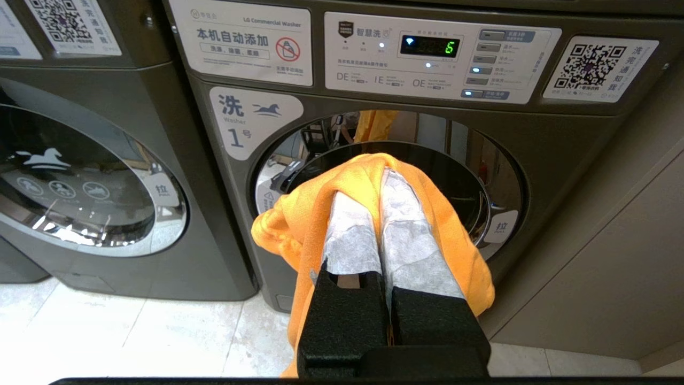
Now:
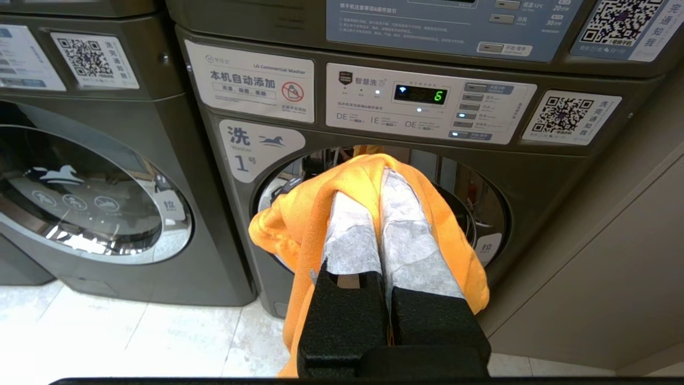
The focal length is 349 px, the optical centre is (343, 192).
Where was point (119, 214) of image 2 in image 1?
[111, 202]
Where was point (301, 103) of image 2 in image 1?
[298, 63]
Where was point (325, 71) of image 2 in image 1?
[322, 22]
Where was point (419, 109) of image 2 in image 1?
[428, 64]
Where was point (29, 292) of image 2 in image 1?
[23, 290]
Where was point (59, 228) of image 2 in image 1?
[46, 218]
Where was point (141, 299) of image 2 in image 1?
[139, 295]
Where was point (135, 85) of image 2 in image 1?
[117, 51]
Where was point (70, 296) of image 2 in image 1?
[65, 293]
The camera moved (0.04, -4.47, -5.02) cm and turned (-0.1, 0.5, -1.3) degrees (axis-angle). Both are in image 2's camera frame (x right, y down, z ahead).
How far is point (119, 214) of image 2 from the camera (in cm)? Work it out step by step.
In image 1: (111, 202)
Lens distortion: small
With the camera's turn undone = (111, 202) rotated by (0.1, -0.5, 1.3) degrees = (106, 196)
Shift in y = 196 - 214 = -18 px
Pixels from centre = 196 - 192 = 4 px
Depth = (focal length × move down - pixels from centre × move ahead) / shift = (349 × (-4.47) - 4 × (-5.02)) / (-18) = (-1560.03 - (-20.08)) / (-18) = -1539.95 / (-18) = 85.6 cm
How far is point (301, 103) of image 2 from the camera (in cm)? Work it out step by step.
In image 1: (298, 63)
Lens distortion: small
With the camera's turn undone = (298, 63) rotated by (0.1, -0.5, 1.3) degrees = (298, 61)
Shift in y = 61 - 103 = -42 px
Pixels from centre = 61 - 192 = -131 px
Depth = (focal length × move down - pixels from centre × move ahead) / shift = (349 × (-4.47) - (-131) × (-5.02)) / (-42) = (-1560.03 - 657.62) / (-42) = -2217.65 / (-42) = 52.8 cm
